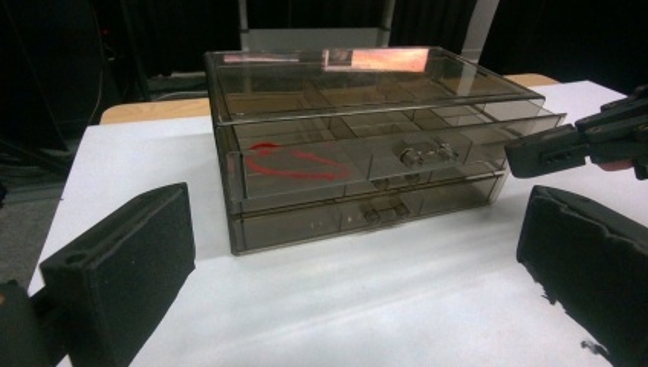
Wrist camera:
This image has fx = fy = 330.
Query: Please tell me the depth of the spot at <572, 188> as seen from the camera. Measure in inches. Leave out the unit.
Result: 13.2
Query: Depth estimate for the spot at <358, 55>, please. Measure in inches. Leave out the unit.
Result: 11.9
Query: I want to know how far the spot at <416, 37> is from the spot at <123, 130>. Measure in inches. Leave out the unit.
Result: 92.6
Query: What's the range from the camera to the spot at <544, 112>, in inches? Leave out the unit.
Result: 9.6
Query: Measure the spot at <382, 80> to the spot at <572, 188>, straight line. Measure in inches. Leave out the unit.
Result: 8.9
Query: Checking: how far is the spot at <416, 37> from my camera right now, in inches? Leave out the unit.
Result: 91.3
